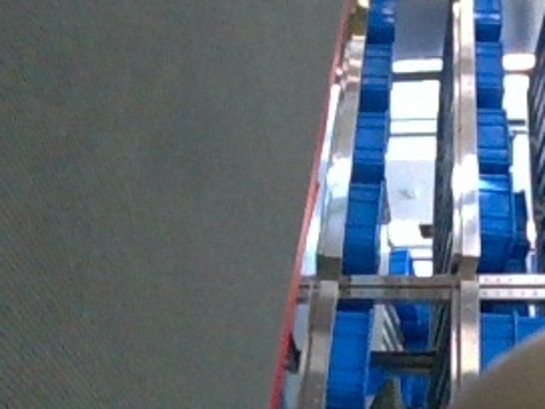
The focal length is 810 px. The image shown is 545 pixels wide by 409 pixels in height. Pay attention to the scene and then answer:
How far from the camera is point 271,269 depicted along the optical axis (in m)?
0.545

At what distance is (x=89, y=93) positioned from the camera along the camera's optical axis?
307mm

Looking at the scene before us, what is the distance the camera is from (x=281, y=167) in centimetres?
58.9

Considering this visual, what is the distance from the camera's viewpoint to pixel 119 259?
0.325 m

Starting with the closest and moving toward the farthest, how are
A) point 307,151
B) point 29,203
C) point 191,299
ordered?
point 29,203 < point 191,299 < point 307,151

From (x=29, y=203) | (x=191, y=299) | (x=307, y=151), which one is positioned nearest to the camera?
(x=29, y=203)

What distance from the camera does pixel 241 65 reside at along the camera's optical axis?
503mm

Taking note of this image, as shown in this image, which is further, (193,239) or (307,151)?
(307,151)

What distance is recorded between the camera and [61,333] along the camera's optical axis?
28.0 centimetres

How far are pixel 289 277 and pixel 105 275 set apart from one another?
11.52 inches

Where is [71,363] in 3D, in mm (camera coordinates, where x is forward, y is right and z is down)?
(285, -67, 54)

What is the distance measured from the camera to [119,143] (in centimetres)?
33.0

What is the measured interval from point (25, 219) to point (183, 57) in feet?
0.538

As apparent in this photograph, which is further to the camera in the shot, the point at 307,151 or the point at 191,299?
the point at 307,151

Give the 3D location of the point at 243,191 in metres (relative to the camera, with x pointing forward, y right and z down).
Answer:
(0.496, -0.017, -0.008)

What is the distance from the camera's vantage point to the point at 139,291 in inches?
13.40

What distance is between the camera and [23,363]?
10.16 inches

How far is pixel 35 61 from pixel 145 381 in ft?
0.462

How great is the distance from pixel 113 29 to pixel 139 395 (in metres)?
0.146

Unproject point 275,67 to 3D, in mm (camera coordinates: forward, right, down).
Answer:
(581, 3, -97)

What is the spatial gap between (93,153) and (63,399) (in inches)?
3.49

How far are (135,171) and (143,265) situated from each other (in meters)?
0.039

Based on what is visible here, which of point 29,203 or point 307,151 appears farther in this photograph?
point 307,151
